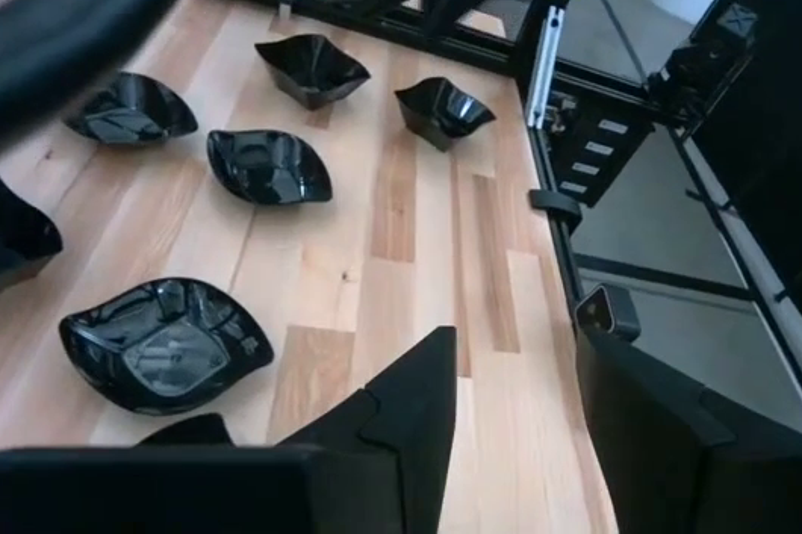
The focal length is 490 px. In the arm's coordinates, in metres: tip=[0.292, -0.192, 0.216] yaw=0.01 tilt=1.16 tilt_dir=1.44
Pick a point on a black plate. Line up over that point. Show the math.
Black plate: at (167, 344)
Where the gripper would land: below the picture
Offset right in the picture ≈ -0.135 m
Offset up in the picture ≈ 0.102 m
Picture right, in the arm's axes = (cos(yaw), sin(yaw)) = (cos(0.01), sin(0.01)) = (1.000, 0.010)
Picture up, in the arm's axes = (-sin(yaw), cos(yaw)) = (-0.010, 1.000)
Move = offset right × picture right + offset up × picture up = -0.135 × (1.000, 0.010) + 0.102 × (-0.010, 1.000) = (-0.136, 0.101) m
Goal = tip + move = (0.292, -0.192) + (-0.136, 0.101) = (0.156, -0.091) m
Length of the move = √((-0.136)² + 0.101²) = 0.169 m
Lined up before moving (within 0.02 m)? 0.169 ≥ 0.02, so no
